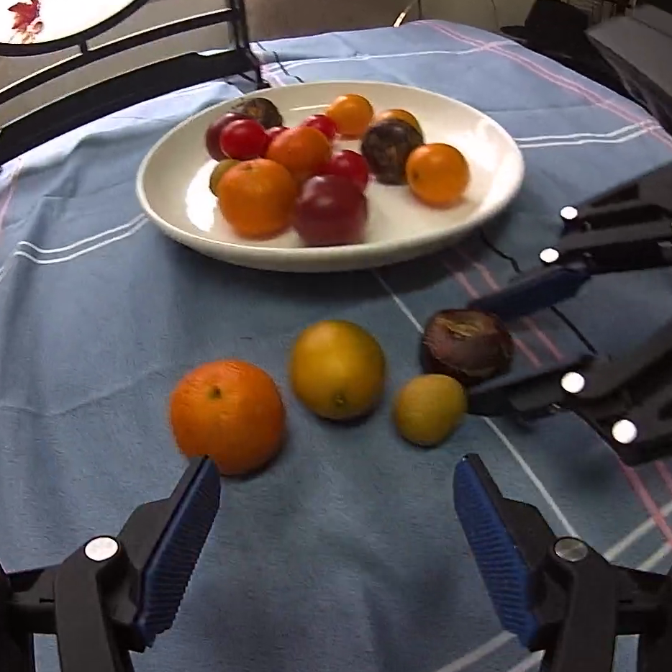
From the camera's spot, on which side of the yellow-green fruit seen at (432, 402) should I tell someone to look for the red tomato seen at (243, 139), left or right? left
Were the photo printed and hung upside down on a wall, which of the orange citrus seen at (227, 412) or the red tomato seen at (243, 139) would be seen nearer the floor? the red tomato
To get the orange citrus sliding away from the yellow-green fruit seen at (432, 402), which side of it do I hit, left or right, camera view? right
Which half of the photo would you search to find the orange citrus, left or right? left
